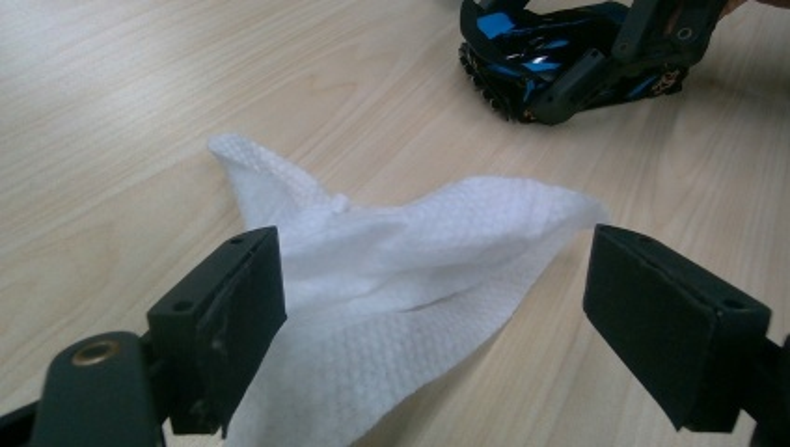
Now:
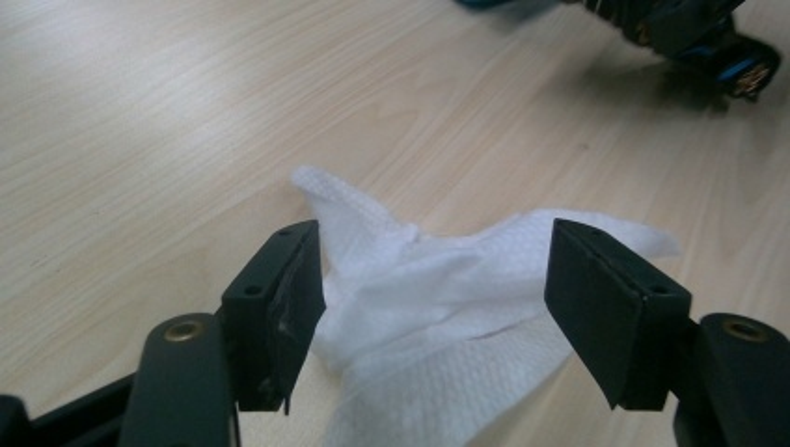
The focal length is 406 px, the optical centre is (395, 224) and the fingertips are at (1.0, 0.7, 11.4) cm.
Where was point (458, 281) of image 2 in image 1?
[382, 251]
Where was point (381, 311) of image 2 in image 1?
[296, 283]
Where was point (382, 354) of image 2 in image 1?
[295, 326]
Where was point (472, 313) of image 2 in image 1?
[400, 286]
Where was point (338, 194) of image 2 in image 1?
[263, 164]
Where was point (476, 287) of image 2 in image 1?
[401, 256]
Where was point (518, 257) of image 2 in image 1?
[446, 224]
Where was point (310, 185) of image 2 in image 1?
[229, 152]
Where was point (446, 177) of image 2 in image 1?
[383, 149]
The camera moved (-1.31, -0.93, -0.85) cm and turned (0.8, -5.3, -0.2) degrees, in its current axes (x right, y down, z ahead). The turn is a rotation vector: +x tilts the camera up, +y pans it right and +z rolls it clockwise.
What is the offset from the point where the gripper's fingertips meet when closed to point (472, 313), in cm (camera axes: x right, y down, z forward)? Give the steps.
In image 1: (400, 286)
Lens distortion: small
With the camera's turn undone = (400, 286) rotated by (-0.8, 5.3, 0.2) degrees = (438, 292)
Parallax in x = 438 - 472 = -34 px
Pixels from centre = 438 - 395 = 43 px
Depth = (focal length * move right - pixels from centre * move ahead) / parallax = (406 * (-1.31) - 43 * (-0.85)) / (-34) = (-531.86 - (-36.55)) / (-34) = -495.31 / (-34) = 14.6 cm
Right of the camera = (x - centre x) * depth / focal length = (472 - 395) * 14.6 / 406 = 2.8 cm
Down from the camera = (y - centre y) * depth / focal length = (313 - 224) * 14.6 / 406 = 3.2 cm
Offset = (right, down, depth) - fingertips = (2.8, 3.2, 14.6) - (1.0, 0.7, 11.4) = (1.8, 2.5, 3.2) cm
Would closing now pinch that exact spot? no
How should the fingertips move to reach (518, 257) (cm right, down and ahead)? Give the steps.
In image 1: (446, 224)
Lens distortion: small
With the camera's turn undone = (446, 224) rotated by (-0.8, 5.3, 0.2) degrees = (485, 230)
Parallax in x = 485 - 518 = -33 px
Pixels from centre = 485 - 395 = 90 px
Depth = (focal length * move right - pixels from centre * move ahead) / parallax = (406 * (-1.31) - 90 * (-0.85)) / (-33) = (-531.86 - (-76.5)) / (-33) = -455.36 / (-33) = 13.8 cm
Right of the camera = (x - centre x) * depth / focal length = (518 - 395) * 13.8 / 406 = 4.2 cm
Down from the camera = (y - centre y) * depth / focal length = (257 - 224) * 13.8 / 406 = 1.1 cm
Offset = (right, down, depth) - fingertips = (4.2, 1.1, 13.8) - (1.0, 0.7, 11.4) = (3.2, 0.4, 2.4) cm
Would closing now pinch that exact spot? no
